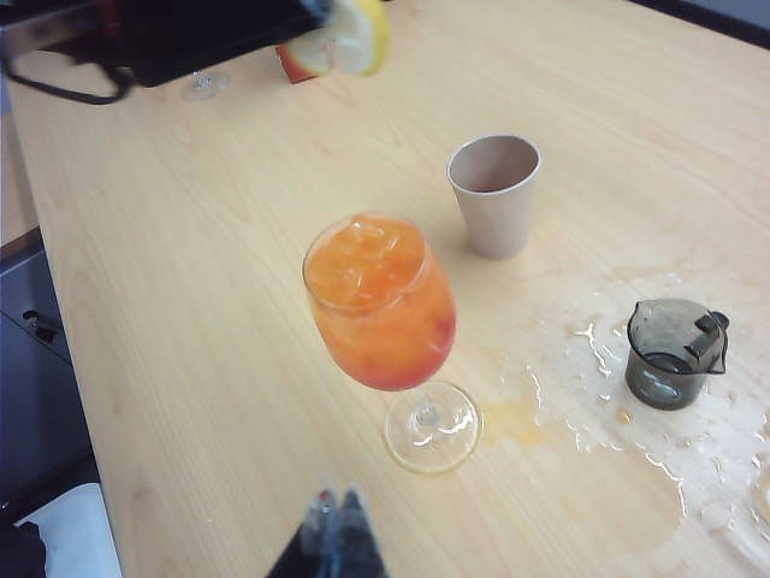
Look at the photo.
Turn the image a quarter turn counterclockwise. Which of the goblet or the paper cup would then be further left?
=> The paper cup
If the camera focused exactly on the goblet, would the paper cup be blurred because it lies in front of the focus or behind the focus?
=> Behind the focus
